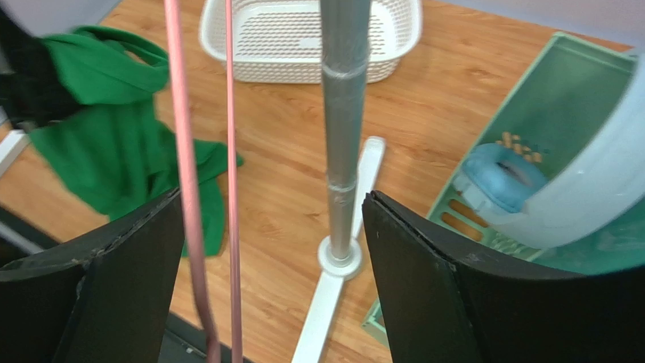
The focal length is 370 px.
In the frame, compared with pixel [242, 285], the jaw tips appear higher.
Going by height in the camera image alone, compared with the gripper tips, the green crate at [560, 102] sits higher.
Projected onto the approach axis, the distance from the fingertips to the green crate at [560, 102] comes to 6.9 inches.
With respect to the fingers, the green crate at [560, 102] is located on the right.
